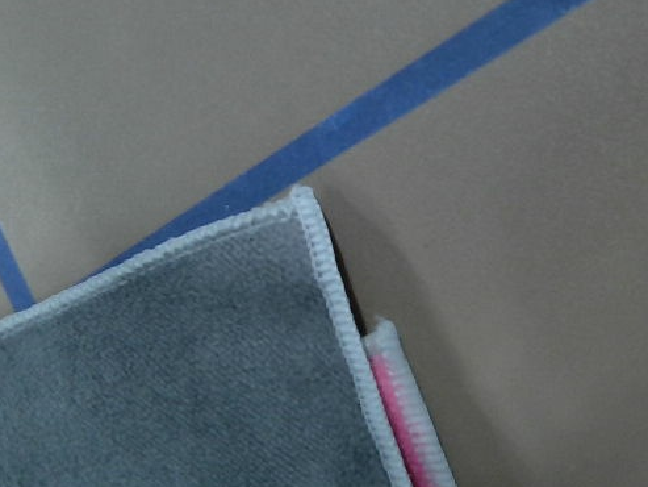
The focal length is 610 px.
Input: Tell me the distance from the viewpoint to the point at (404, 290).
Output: 6.2 in.
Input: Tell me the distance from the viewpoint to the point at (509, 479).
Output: 6.0 in.
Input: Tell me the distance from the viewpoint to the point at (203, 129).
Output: 6.9 in.
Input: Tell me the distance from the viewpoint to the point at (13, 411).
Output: 8.0 in.
